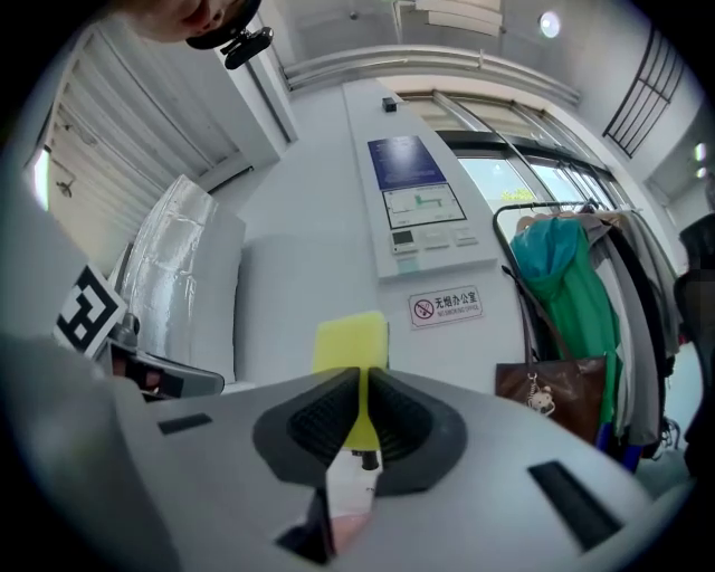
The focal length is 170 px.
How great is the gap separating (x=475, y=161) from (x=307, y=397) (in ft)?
6.379

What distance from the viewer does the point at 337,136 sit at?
3.202 ft

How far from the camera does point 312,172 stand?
0.859m

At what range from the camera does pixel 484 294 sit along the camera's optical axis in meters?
0.514

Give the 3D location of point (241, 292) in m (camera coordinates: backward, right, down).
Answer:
(-0.664, -0.540, 0.033)

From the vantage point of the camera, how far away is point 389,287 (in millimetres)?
579

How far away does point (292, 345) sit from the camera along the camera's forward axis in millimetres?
556

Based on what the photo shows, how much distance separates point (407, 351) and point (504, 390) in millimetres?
338

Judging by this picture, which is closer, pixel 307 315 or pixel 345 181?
pixel 307 315

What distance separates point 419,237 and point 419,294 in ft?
0.658

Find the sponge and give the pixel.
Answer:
(351,340)

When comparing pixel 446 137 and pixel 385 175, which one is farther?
pixel 446 137

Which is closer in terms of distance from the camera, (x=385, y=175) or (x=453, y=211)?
(x=453, y=211)

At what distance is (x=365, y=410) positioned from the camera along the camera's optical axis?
0.104 meters

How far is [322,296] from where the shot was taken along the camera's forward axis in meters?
0.602

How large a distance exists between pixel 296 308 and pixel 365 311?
25.9 cm

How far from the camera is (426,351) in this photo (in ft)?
1.613

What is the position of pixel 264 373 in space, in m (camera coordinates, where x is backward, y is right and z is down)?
(-0.531, -0.362, 0.330)
